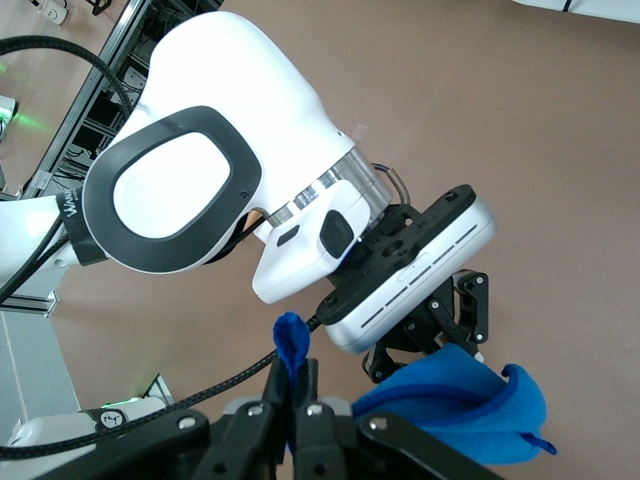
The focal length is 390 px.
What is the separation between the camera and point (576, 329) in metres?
0.448

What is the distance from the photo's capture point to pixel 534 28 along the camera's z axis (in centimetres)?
57.0

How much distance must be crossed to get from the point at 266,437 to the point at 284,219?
0.595ft

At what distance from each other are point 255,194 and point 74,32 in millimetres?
2063

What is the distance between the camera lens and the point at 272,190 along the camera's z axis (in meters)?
0.266

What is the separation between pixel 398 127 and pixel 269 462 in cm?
61.9

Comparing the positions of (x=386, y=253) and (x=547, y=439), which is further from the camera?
(x=547, y=439)

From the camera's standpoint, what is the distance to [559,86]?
0.528 meters

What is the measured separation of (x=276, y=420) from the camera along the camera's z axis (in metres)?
0.125

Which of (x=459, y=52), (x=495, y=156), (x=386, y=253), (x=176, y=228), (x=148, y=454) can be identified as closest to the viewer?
(x=148, y=454)

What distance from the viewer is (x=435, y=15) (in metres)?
0.675

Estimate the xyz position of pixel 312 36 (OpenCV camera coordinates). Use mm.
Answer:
(-22, -449, 842)

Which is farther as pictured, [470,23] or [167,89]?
[470,23]

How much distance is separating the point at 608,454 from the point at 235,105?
1.634 feet

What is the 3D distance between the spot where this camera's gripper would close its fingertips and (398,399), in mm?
65

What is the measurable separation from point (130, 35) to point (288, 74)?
1.616 m

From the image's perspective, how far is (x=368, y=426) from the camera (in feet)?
0.358

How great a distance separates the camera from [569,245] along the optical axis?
0.474 meters

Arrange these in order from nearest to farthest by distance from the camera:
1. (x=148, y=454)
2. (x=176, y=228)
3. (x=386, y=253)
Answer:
(x=148, y=454)
(x=176, y=228)
(x=386, y=253)

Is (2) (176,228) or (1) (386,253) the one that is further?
(1) (386,253)

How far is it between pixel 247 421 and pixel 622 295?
482 millimetres

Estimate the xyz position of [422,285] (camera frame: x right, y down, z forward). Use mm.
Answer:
(65, 29, 253)

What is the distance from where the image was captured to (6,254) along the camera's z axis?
28.9cm

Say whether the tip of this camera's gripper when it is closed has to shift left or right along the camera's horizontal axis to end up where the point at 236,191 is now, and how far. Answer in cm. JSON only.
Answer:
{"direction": "left", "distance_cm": 4.5}

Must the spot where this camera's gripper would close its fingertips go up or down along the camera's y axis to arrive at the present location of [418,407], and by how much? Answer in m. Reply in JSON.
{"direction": "down", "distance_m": 0.025}

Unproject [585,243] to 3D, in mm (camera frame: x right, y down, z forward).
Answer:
(319, 2, 465)

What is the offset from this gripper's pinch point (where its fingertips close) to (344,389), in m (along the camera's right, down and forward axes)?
(0.044, 0.167, 0.427)
